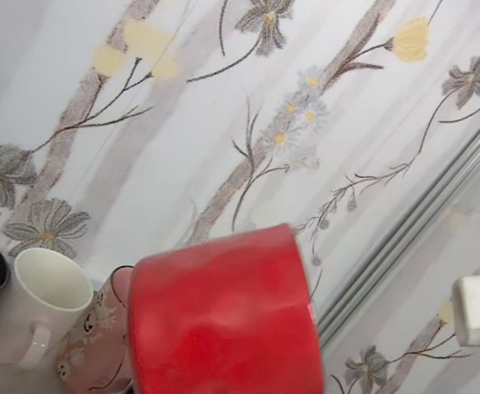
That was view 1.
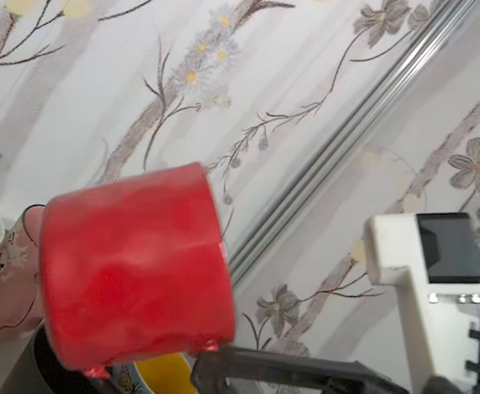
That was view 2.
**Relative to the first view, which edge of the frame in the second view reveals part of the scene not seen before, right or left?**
right

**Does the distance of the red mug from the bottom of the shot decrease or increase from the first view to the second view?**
increase

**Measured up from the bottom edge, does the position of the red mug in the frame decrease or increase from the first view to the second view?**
increase

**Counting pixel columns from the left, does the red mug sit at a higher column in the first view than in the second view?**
yes

